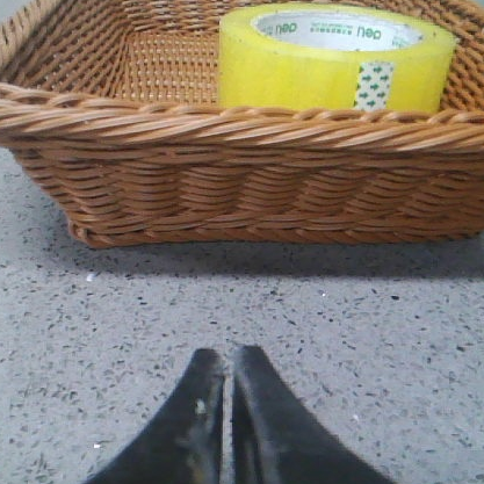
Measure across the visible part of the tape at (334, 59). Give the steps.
Physical size ≈ 10.4 cm
Opposite edges: (218, 55), (450, 59)
Apparent size = √((450 - 218)² + (59 - 55)²) = 232 px
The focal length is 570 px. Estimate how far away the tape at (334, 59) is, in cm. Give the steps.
Distance = focal length · physical size / apparent size = 570 · 10.4 / 232 = 25.6 cm
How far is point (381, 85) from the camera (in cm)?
24.0
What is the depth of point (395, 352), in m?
0.191
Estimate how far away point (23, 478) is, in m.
0.148
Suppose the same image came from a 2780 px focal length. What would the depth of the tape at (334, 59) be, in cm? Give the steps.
Distance = focal length · physical size / apparent size = 2780 · 10.4 / 232 = 124.6 cm
